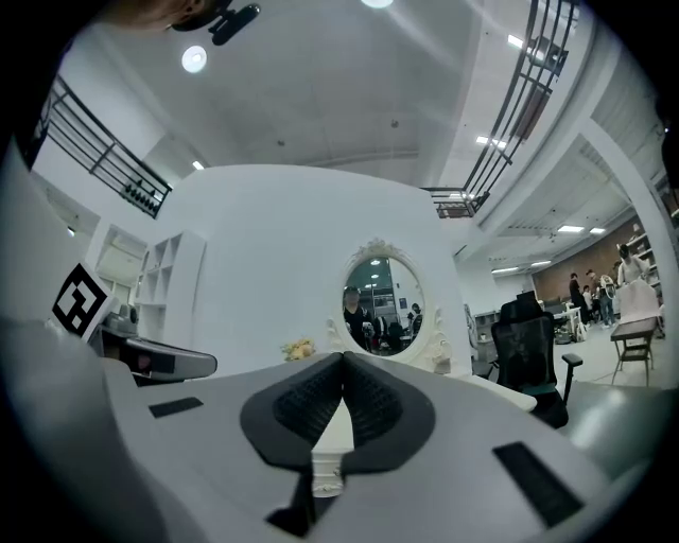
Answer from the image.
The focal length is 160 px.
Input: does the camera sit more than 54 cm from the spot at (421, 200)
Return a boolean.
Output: True
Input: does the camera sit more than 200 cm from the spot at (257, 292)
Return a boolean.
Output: False
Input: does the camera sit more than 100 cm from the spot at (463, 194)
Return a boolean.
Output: True
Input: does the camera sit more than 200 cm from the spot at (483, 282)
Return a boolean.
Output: True
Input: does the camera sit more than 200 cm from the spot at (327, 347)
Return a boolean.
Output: False
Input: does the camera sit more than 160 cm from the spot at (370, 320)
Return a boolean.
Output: False
